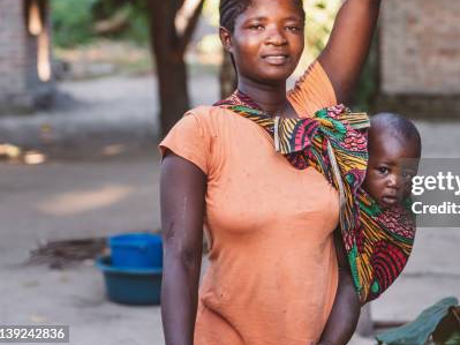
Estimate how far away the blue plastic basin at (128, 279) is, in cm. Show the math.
Edges: (96, 262), (161, 279)
True span ≈ 35.5 cm
Span in the image = sqrt((161 - 96)^2 + (279 - 262)^2) = 67 px
Focal length ≈ 1120 px
Depth = focal length * true span / span in the image = 1120 * 35.5 / 67 = 593.4 cm
